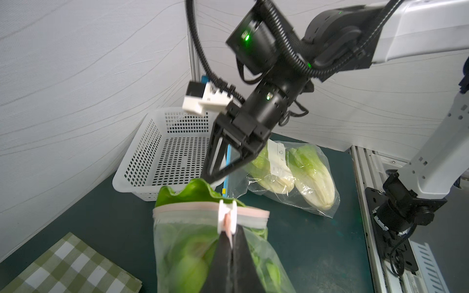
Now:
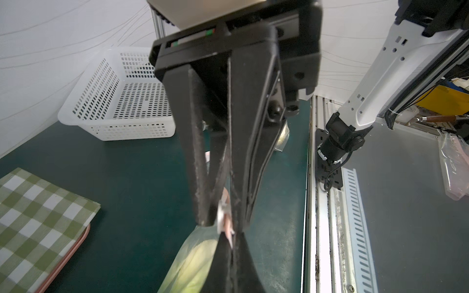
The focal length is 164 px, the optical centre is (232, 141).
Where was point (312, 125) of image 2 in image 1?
[359, 182]
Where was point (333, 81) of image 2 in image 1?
[375, 132]
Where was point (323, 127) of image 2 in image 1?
[373, 186]
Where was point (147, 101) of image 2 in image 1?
[186, 157]
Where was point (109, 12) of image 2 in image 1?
[159, 80]
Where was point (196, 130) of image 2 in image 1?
moved
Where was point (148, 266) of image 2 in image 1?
out of view
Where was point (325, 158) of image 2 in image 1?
[386, 228]
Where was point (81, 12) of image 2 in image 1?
[139, 84]
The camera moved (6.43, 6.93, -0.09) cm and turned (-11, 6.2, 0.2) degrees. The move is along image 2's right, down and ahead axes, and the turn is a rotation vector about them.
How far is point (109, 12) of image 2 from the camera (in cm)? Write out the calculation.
In image 1: (159, 80)
Lens distortion: small, but non-square pixels can throw off triangulation
Depth by eye ≈ 53.6 cm
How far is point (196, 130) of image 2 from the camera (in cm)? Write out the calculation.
In image 1: it moved, so can't triangulate
Depth by eye ≈ 9.3 cm
